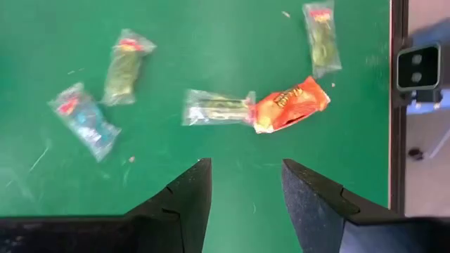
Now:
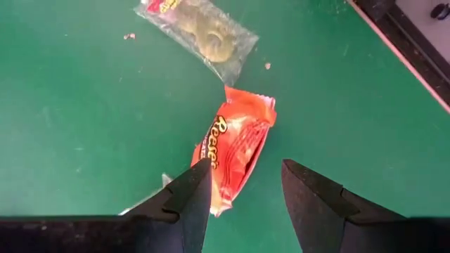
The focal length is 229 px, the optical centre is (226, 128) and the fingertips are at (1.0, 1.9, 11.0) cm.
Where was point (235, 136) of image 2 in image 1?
[298, 102]
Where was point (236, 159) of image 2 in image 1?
[290, 113]
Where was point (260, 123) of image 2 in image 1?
[316, 104]
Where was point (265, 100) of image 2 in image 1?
[326, 97]
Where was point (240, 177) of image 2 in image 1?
[282, 124]
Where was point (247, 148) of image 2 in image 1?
[298, 112]
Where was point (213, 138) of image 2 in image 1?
[290, 94]
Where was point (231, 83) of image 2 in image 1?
[314, 77]
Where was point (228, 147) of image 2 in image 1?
[292, 104]
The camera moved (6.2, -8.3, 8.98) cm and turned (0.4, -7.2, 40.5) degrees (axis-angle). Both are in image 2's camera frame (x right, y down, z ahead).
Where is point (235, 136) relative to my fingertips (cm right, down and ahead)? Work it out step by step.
In image 1: (298, 102)
Lens distortion: small
Corrected for the turn = (298, 102) rotated by (-0.4, 7.2, -40.5) degrees = (293, 50)
Disparity in y = 50 - 136 = -86 px
Pixels from centre = 50 - 128 = -78 px
Depth = (focal length · move down - pixels from centre · move ahead) / disparity = (229 · (-8.3) - (-78) · 8.98) / (-86) = (-1900.7 - (-700.44)) / (-86) = -1200.26 / (-86) = 14.0 cm
Right of the camera = (x - centre x) · depth / focal length = (235 - 226) · 14.0 / 229 = 0.6 cm
Down from the camera = (y - centre y) · depth / focal length = (136 - 128) · 14.0 / 229 = 0.5 cm
From the fingertips = (right, down, depth) - fingertips = (0.6, 0.5, 14.0) - (1.0, 1.9, 11.0) = (-0.4, -1.4, 3.0) cm
Between the fingers? no
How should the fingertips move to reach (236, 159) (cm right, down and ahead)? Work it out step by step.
In image 1: (290, 113)
Lens distortion: small
Corrected for the turn = (290, 113) rotated by (-0.4, 7.2, -40.5) degrees = (294, 65)
Disparity in y = 65 - 159 = -94 px
Pixels from centre = 65 - 128 = -63 px
Depth = (focal length · move down - pixels from centre · move ahead) / disparity = (229 · (-8.3) - (-63) · 8.98) / (-94) = (-1900.7 - (-565.74)) / (-94) = -1334.96 / (-94) = 14.2 cm
Right of the camera = (x - centre x) · depth / focal length = (236 - 226) · 14.2 / 229 = 0.6 cm
Down from the camera = (y - centre y) · depth / focal length = (159 - 128) · 14.2 / 229 = 1.9 cm
From the fingertips = (right, down, depth) - fingertips = (0.6, 1.9, 14.2) - (1.0, 1.9, 11.0) = (-0.4, 0.0, 3.2) cm
Between the fingers? no
